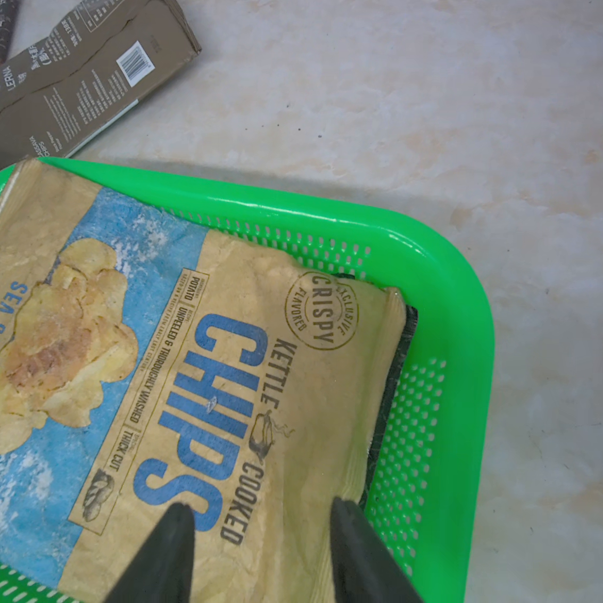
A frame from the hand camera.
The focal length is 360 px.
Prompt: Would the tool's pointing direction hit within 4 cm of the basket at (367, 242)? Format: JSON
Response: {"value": false}

